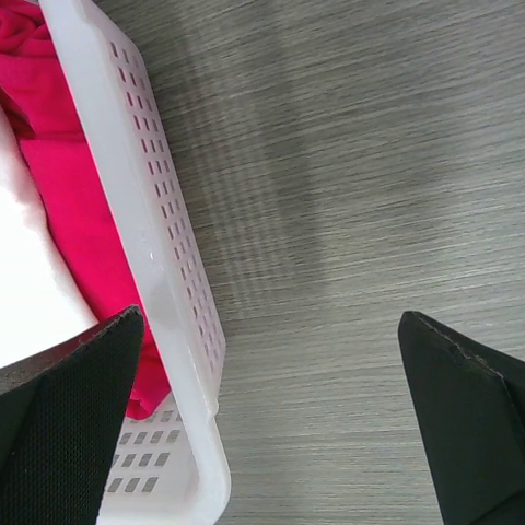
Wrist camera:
The white basket near x=170, y=473 remains still. In the picture, must the white cloth near x=7, y=298 travel down or up to get to it?
1) up
2) down
2)
Which way along the image's horizontal axis does the white cloth near x=7, y=298 need to go to meet the white basket near x=170, y=473? Pick left or right.
1) right
2) left
1)
Will the fingertips go beyond the white cloth near x=7, y=298 if the gripper is pushed forward 3 inches?
1) No
2) Yes
2)
